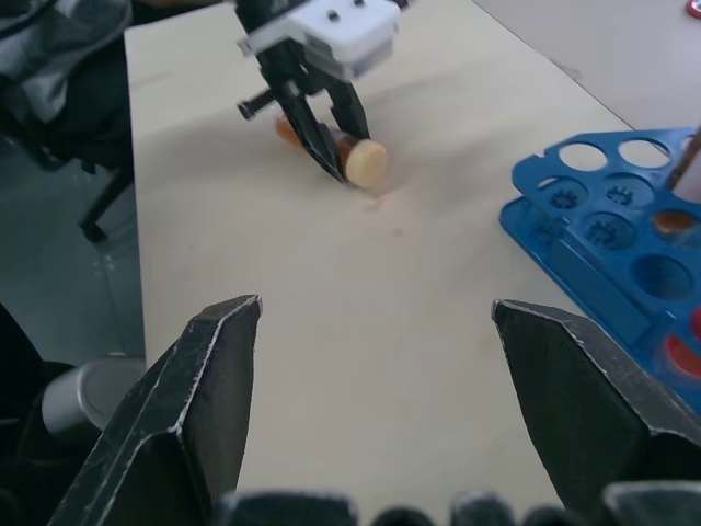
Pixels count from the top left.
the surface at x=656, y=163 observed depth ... 29.0 cm
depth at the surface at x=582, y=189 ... 25.7 cm
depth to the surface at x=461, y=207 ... 31.4 cm
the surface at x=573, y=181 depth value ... 26.2 cm
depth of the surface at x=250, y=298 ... 9.7 cm
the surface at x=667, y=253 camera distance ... 22.3 cm
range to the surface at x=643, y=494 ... 4.9 cm
